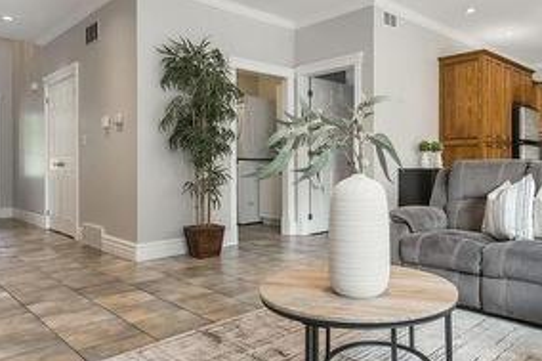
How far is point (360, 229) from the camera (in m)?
1.37
